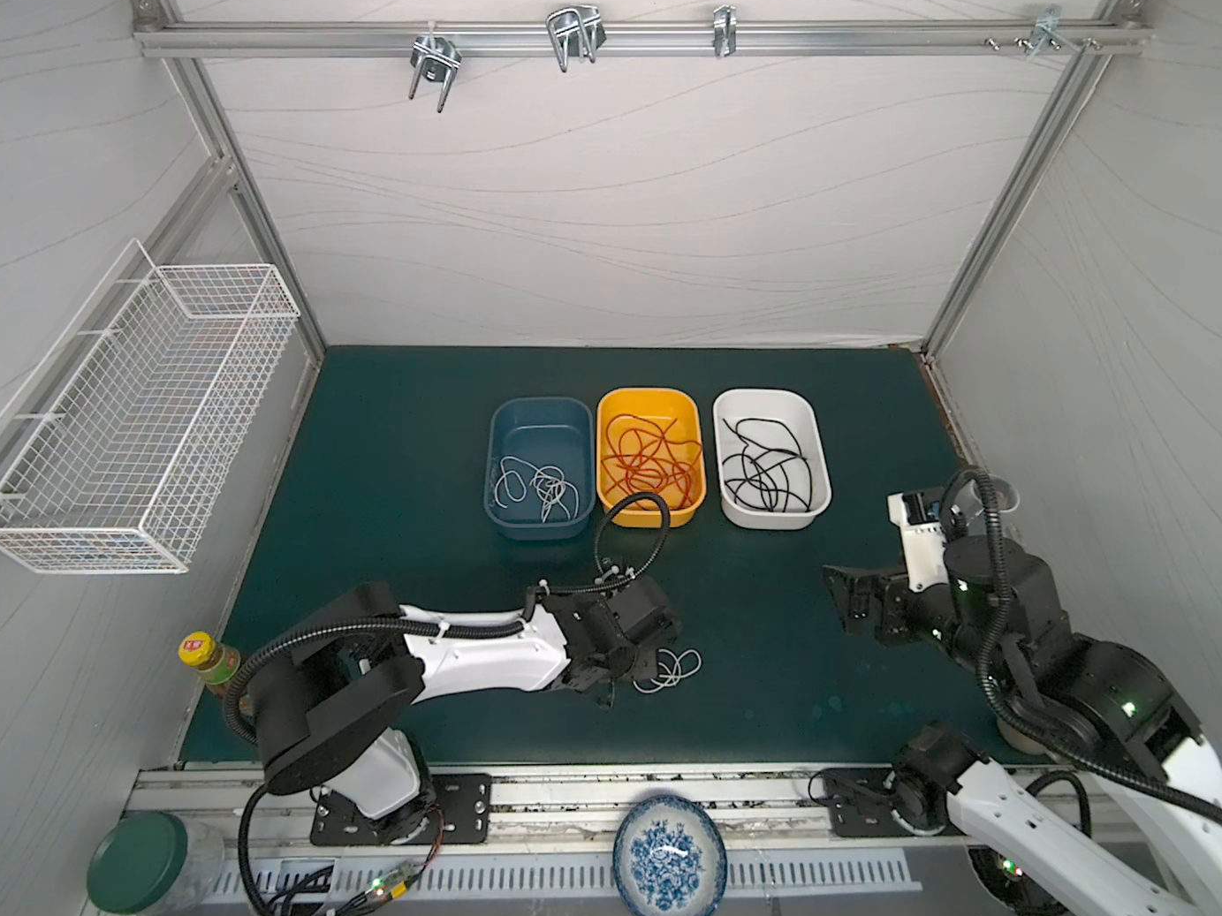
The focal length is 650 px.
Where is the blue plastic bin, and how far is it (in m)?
(542, 452), 1.082 m
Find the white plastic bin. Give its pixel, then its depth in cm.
(774, 473), 104.8 cm
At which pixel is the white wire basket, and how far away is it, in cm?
(112, 457), 68.6 cm
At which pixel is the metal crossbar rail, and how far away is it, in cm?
(150, 40), 78.6 cm
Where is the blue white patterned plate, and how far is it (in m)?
(669, 865), 0.710 m
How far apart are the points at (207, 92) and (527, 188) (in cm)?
44.5
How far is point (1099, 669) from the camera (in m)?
0.463
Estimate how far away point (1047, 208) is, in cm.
96.7
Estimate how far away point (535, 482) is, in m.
1.014
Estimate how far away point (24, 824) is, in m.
0.620
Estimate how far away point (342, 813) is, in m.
0.742
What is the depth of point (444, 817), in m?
0.738
